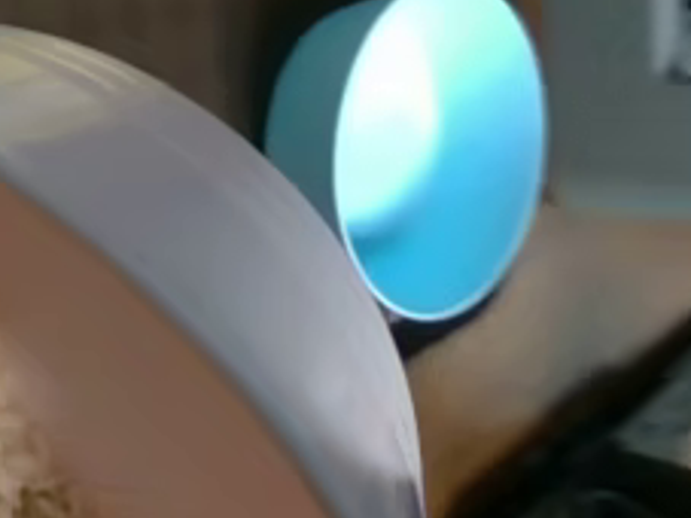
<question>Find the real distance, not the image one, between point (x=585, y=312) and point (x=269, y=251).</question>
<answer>They're about 46.3 centimetres apart.</answer>
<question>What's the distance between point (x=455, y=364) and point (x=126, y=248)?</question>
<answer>They're about 38.3 centimetres apart.</answer>
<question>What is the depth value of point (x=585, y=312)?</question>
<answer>About 53.7 centimetres.</answer>
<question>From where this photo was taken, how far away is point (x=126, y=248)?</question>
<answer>Around 7.6 centimetres.</answer>
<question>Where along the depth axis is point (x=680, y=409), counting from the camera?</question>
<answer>Roughly 60.6 centimetres from the viewpoint.</answer>
